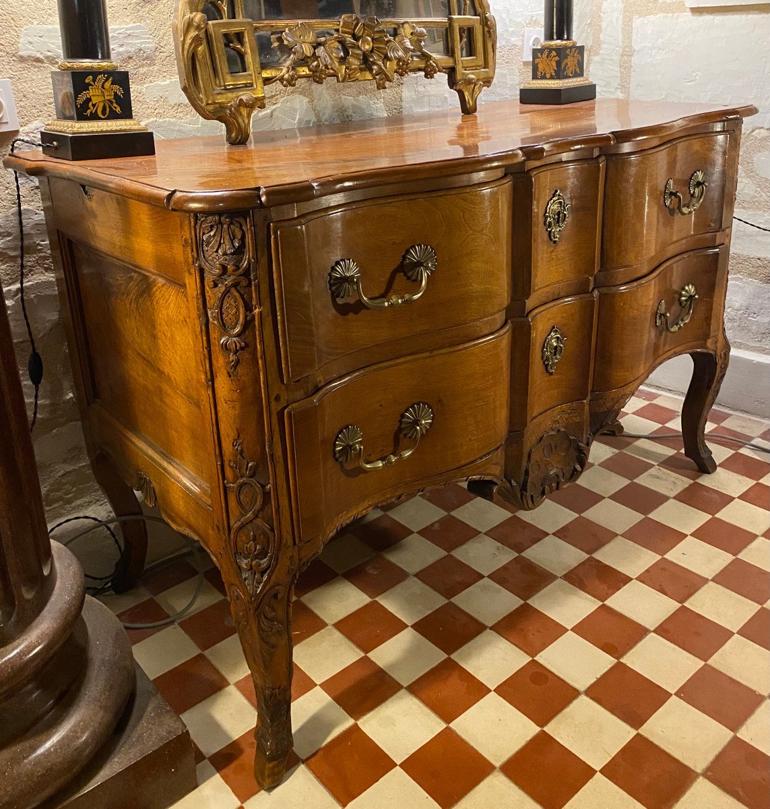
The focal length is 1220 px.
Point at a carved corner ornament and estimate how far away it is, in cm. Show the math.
Location: (250, 525)
Edges: (239, 436), (267, 634)
Apparent span = √((267 − 239)² + (634 − 436)²) = 200 px
Real span ≈ 30.5 cm
Depth = focal length × real span ÷ apparent span = 1220 × 30.5 ÷ 200 = 186.1 cm
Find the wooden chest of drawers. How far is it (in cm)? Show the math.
Location: (380, 320)
Edges: (85, 416), (731, 207)
Apparent span = √((731 − 85)² + (416 − 207)²) = 679 px
Real span ≈ 110.6 cm
Depth = focal length × real span ÷ apparent span = 1220 × 110.6 ÷ 679 = 198.7 cm
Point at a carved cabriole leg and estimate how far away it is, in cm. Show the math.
Location: (246, 478)
Edges: (221, 216), (278, 782)
Apparent span = √((278 − 221)² + (782 − 216)²) = 569 px
Real span ≈ 85.4 cm
Depth = focal length × real span ÷ apparent span = 1220 × 85.4 ÷ 569 = 183.1 cm
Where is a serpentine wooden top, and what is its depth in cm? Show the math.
Location: (372, 150)
Edges: (10, 166), (751, 110)
Apparent span = √((751 − 10)² + (166 − 110)²) = 743 px
Real span ≈ 123.4 cm
Depth = focal length × real span ÷ apparent span = 1220 × 123.4 ÷ 743 = 202.6 cm
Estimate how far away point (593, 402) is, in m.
2.386
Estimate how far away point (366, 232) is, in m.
1.835
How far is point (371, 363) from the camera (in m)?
1.926
